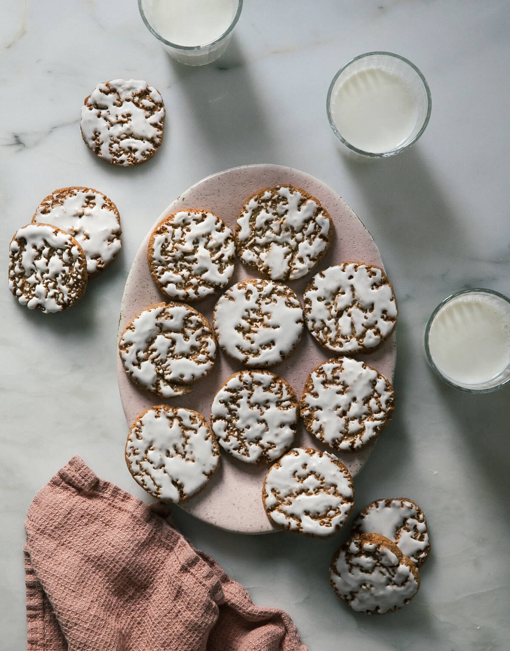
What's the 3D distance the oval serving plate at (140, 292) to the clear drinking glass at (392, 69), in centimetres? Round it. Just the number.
26
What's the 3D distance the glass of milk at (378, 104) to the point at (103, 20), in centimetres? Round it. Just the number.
23
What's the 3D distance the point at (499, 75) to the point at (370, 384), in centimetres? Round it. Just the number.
27
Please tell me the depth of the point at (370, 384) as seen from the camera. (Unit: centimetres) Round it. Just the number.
62
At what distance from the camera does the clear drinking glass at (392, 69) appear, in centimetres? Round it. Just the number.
64
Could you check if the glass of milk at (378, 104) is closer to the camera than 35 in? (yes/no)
yes
